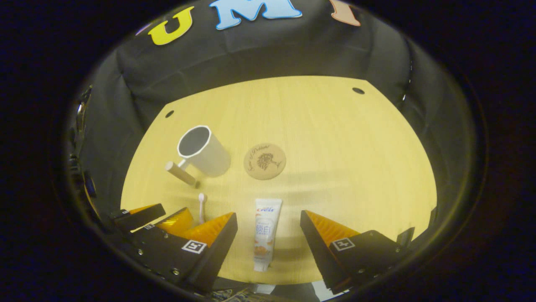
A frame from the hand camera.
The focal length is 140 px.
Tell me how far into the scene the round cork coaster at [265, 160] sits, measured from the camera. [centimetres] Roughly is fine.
About 31cm
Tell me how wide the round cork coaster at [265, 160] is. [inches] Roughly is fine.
About 4in
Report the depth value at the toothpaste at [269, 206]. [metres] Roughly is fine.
About 0.24m
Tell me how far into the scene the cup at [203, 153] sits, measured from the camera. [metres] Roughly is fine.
About 0.22m
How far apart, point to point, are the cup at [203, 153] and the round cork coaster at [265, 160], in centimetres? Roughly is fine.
About 14cm
